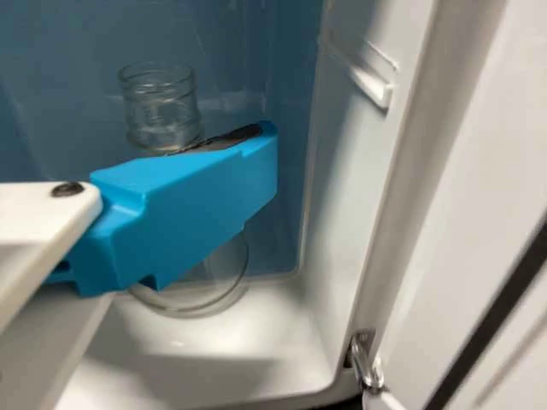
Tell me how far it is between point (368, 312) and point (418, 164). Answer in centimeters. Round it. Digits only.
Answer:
7
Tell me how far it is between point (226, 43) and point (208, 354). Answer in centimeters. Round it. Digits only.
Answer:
22
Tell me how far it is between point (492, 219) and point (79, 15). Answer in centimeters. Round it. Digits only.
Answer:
28
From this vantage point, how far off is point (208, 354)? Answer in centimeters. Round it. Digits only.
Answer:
21
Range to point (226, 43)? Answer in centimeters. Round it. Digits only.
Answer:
28
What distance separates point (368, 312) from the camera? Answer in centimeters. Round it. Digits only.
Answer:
16
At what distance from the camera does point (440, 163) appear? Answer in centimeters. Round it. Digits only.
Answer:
11
